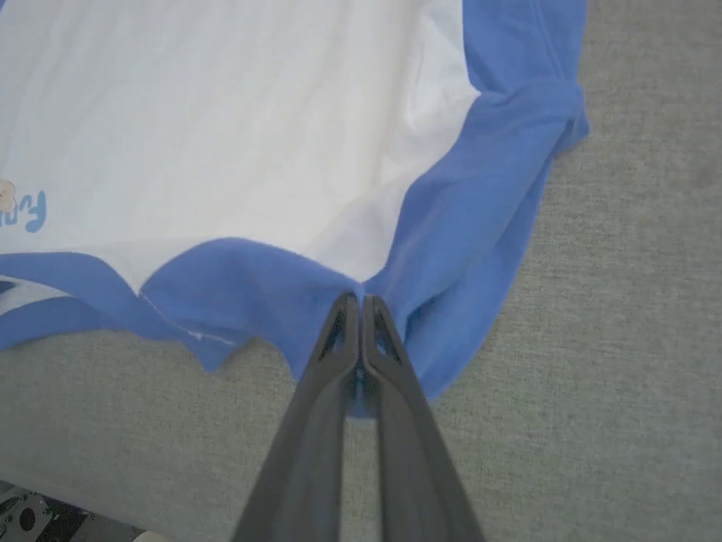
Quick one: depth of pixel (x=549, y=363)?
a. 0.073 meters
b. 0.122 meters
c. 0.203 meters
b
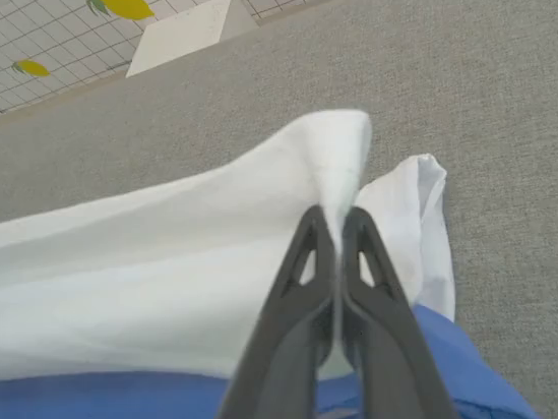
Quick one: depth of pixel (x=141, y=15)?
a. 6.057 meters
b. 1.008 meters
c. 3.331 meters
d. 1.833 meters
b
